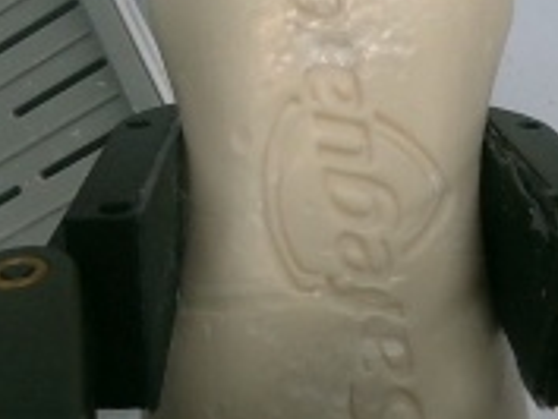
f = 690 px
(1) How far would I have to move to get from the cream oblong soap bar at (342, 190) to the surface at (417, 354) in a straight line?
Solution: About 0.8 in.
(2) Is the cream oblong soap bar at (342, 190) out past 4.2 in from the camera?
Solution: Nope.
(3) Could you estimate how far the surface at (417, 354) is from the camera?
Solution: About 3.2 in.
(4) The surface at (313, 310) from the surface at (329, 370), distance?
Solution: About 0.3 in.
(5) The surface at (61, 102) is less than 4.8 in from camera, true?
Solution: Nope.
